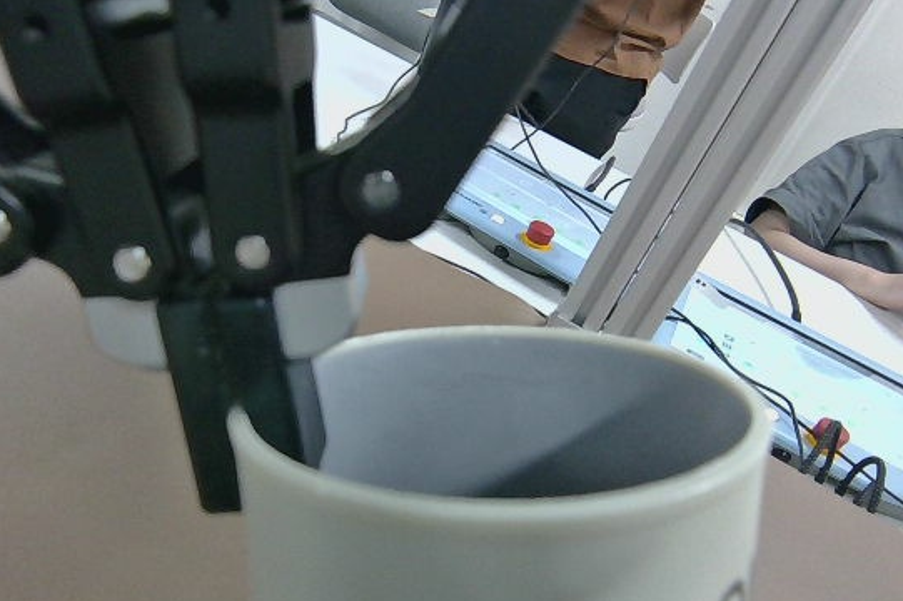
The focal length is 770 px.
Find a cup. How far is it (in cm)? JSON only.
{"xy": [518, 538], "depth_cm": 8.6}
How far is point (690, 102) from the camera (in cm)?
44.0
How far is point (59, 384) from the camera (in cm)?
38.7
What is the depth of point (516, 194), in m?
0.929
